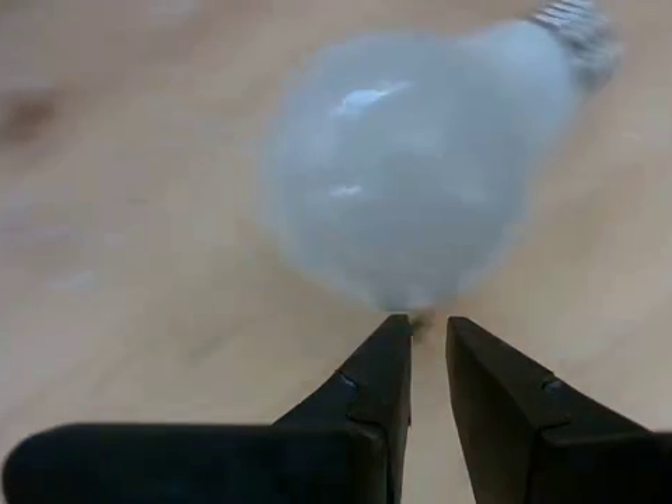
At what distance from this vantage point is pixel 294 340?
125 mm

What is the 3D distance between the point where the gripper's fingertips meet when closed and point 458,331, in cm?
2.0

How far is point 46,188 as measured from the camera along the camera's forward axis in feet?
0.393

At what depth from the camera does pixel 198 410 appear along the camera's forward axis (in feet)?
0.407

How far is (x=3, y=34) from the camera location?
118 millimetres

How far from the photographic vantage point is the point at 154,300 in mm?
122

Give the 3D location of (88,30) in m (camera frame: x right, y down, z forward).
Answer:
(-0.062, -0.056, 0.119)

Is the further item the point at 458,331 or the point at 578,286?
the point at 578,286

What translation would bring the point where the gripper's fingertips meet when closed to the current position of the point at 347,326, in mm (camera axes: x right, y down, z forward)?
(-15, 1, 19)

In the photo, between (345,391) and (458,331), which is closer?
(345,391)

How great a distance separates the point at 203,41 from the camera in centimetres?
12.0

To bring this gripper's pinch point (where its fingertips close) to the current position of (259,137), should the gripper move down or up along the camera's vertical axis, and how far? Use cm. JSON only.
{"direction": "up", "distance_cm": 5.0}

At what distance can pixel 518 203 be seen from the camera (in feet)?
0.409

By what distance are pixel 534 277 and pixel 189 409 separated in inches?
4.08

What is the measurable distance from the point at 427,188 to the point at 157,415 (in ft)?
0.306

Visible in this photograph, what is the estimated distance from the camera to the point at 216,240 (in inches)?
4.82

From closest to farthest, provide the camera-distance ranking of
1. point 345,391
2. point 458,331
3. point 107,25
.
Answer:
point 345,391
point 458,331
point 107,25

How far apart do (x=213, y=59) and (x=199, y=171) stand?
0.096 ft

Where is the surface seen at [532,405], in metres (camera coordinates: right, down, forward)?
(0.027, 0.021, 0.059)

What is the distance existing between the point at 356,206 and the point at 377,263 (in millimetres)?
16

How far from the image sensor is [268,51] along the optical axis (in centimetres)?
12.2

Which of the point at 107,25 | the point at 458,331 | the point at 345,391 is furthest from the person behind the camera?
the point at 107,25

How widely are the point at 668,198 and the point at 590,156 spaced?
29mm

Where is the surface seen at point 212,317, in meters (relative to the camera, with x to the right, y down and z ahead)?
(-0.033, 0.017, 0.123)

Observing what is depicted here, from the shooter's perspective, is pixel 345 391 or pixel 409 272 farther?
pixel 409 272

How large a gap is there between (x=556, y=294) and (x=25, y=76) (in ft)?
0.505

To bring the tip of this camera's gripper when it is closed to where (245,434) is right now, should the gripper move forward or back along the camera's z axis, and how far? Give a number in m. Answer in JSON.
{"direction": "back", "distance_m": 0.074}
